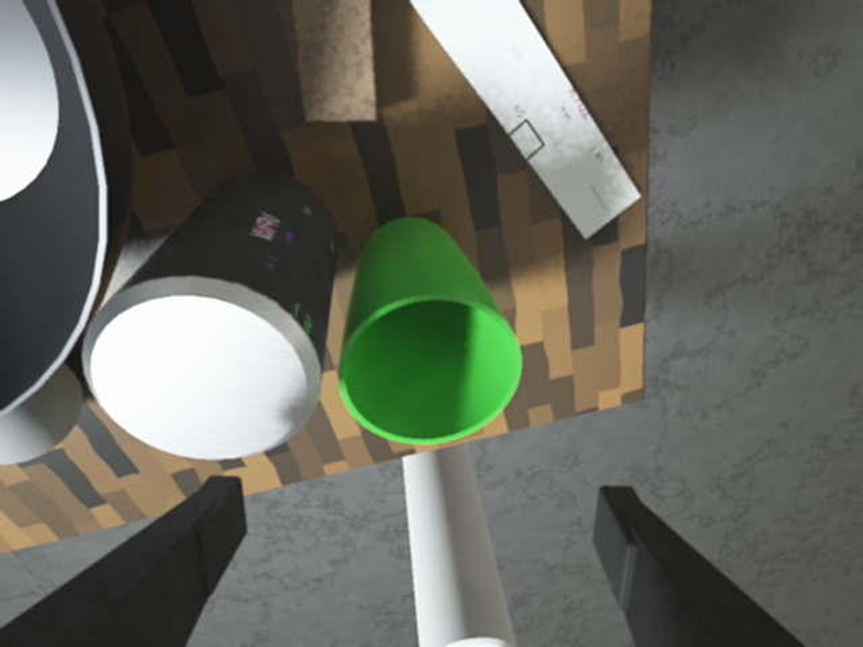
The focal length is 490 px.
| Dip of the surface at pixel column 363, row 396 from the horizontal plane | 88 deg |
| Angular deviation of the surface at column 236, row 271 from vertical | 0 deg |
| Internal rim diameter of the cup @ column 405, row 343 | 0.06m |
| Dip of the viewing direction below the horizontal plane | 59 deg |
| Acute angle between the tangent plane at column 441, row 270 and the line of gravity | 3 deg |
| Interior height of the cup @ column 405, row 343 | 0.10m |
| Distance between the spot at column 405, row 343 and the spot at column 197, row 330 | 0.12m |
